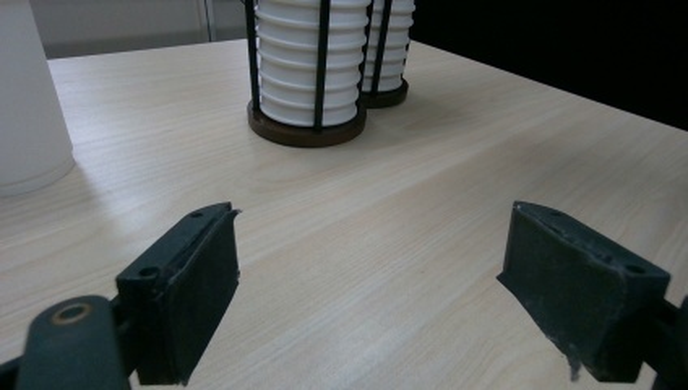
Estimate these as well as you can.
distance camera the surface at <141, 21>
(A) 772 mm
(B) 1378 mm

B

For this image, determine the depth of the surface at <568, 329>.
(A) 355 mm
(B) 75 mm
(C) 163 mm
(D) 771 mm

B

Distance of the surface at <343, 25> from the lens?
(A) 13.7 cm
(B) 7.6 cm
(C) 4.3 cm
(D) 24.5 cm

D

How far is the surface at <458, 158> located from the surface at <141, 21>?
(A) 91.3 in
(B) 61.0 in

B

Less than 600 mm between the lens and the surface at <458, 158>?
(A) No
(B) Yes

B

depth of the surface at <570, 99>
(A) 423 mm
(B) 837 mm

A

